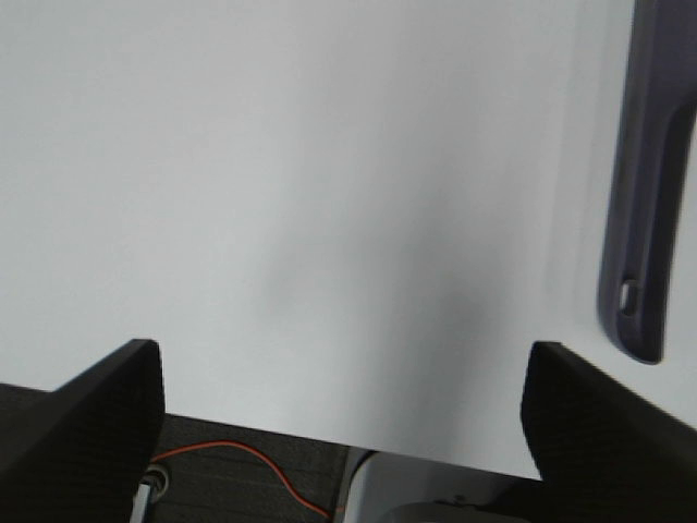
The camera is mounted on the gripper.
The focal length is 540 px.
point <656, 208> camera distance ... 12 inches
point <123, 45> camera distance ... 12 inches
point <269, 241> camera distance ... 12 inches
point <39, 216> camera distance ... 12 inches
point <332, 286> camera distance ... 12 inches
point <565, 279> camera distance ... 12 inches
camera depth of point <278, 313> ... 12 inches
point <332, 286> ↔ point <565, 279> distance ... 5 inches
